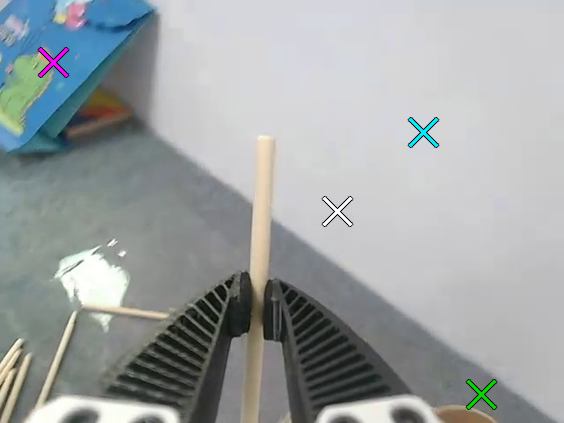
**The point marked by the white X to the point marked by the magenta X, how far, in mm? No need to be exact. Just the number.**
421

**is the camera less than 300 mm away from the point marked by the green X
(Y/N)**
N

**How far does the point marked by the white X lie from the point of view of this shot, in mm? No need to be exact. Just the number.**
511

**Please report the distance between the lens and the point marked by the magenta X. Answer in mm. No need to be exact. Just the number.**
530

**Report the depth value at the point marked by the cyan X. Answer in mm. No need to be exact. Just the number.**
399

